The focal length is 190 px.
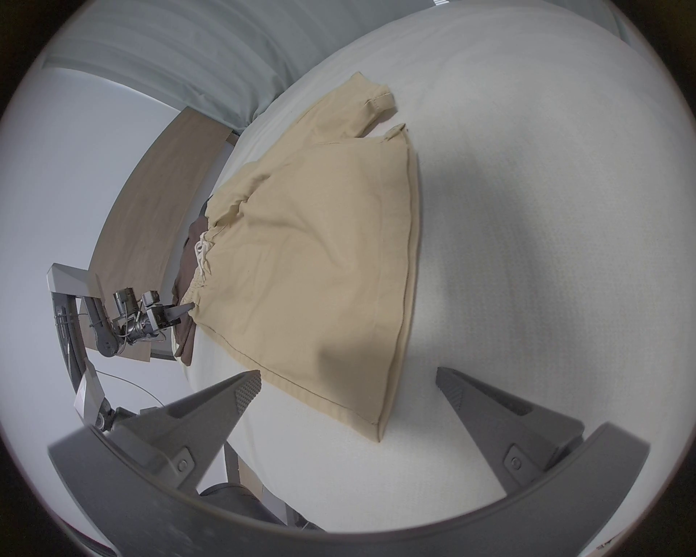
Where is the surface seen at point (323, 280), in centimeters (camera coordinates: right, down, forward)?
(-1.9, 0.1, 15.0)

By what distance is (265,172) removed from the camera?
0.681 ft

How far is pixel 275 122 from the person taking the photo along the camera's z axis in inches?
18.59

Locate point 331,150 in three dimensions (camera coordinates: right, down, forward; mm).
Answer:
(-14, -113, 146)

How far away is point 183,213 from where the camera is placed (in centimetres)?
77.6

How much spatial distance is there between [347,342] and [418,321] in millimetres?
49

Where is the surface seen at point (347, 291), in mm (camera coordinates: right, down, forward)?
(0, 9, 132)

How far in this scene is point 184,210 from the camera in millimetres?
779

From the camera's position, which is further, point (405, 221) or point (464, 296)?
point (405, 221)

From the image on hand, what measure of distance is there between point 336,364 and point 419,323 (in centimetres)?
6.2

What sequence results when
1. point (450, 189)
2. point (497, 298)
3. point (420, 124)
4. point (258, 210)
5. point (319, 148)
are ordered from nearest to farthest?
point (497, 298) → point (450, 189) → point (420, 124) → point (319, 148) → point (258, 210)

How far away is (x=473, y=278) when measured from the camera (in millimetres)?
84

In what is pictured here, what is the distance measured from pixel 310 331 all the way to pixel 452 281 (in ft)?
0.35

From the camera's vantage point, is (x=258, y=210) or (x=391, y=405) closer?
(x=391, y=405)

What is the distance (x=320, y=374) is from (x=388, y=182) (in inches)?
5.77

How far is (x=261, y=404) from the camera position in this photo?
160 mm

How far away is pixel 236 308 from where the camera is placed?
23.2cm

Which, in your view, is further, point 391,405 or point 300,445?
point 300,445

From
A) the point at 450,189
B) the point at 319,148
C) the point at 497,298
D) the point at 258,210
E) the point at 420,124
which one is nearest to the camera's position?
the point at 497,298

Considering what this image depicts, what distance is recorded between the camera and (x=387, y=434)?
0.283ft

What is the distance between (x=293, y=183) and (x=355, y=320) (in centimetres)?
13.9

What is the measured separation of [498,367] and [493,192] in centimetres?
9.2

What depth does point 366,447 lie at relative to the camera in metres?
0.09
